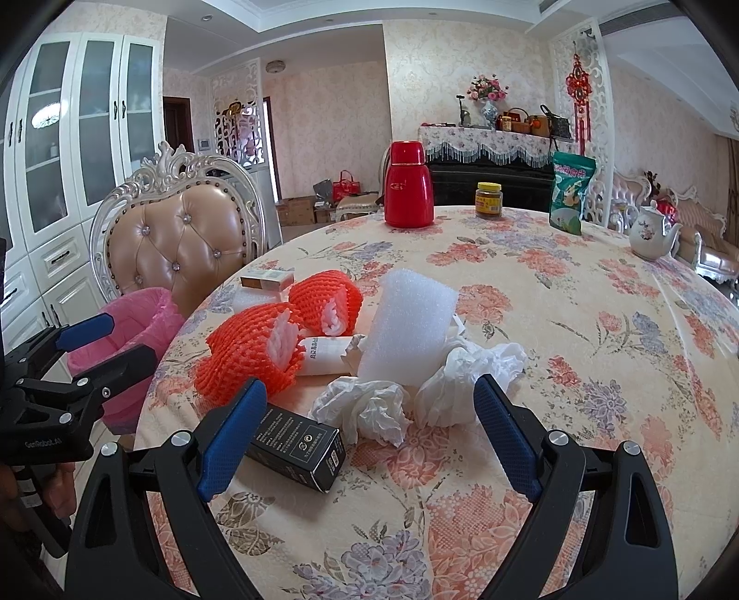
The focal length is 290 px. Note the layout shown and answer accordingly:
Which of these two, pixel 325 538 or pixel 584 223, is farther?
pixel 584 223

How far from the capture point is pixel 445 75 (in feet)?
6.711

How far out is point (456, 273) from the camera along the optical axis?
0.476m

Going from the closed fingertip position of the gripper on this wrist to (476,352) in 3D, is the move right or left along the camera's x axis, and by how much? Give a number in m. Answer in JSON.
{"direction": "right", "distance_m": 0.079}

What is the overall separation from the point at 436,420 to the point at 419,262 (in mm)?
370

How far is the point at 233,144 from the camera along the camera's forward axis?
9.296 feet

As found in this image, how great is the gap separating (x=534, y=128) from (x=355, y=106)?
2.498 metres

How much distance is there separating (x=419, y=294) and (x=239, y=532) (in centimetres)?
22.5

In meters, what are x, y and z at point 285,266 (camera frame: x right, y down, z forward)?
(-0.173, -0.078, 0.556)

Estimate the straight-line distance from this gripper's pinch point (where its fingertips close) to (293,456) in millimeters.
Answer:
86

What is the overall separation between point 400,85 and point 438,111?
17.89 inches

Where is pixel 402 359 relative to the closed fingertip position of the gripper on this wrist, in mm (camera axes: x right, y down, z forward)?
(21, 3, 75)

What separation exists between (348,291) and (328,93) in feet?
13.973

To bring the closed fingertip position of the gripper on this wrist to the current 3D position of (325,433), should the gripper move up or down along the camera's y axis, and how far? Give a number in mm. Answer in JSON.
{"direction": "down", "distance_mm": 50}

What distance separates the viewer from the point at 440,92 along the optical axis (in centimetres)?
214.4

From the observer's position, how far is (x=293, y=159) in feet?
12.453

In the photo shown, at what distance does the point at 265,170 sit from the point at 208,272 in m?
3.004

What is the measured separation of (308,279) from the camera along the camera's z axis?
33.7 centimetres

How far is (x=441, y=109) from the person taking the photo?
2.234m

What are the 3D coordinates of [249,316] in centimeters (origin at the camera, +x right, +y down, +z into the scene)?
(-10.9, 1.0, 23.9)

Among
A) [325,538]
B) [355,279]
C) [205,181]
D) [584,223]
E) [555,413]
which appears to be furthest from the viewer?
[584,223]

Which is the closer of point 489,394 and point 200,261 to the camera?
point 489,394

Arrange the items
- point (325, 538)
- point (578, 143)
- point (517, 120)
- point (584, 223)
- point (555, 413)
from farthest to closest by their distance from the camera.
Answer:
1. point (517, 120)
2. point (578, 143)
3. point (584, 223)
4. point (555, 413)
5. point (325, 538)

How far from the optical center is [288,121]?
3500 millimetres

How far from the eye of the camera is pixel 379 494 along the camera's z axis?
17.0 cm

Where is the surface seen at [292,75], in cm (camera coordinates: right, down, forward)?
(-116.8, -341.6, 308.1)

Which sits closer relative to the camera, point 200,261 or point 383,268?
point 383,268
